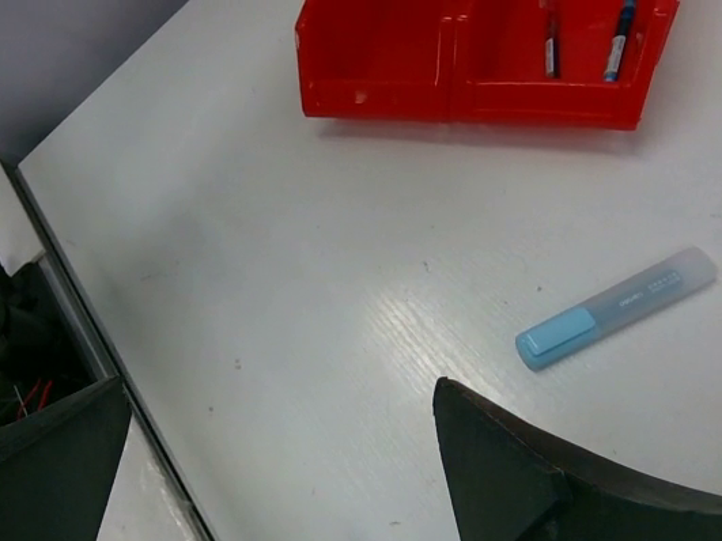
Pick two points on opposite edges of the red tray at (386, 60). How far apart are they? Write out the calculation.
Physical size: about 23.7 cm
Edges: (299, 65), (654, 65)
Size in the image = 654 - 299 = 355 px
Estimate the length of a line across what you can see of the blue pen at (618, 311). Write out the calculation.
Physical size: about 2.3 cm
Edges: (607, 290), (625, 325)
Size in the image = sqrt((625 - 607)^2 + (325 - 290)^2) = 39 px
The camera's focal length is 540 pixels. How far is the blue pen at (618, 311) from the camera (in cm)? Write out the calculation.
Distance from the camera = focal length * physical size / size in the image = 540 * 2.3 / 39 = 31.8 cm
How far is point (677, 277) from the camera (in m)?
0.31
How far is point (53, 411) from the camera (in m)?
0.11
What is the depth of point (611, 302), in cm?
31.8
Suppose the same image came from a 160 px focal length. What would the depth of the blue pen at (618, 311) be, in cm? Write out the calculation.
Distance from the camera = focal length * physical size / size in the image = 160 * 2.3 / 39 = 9.4 cm
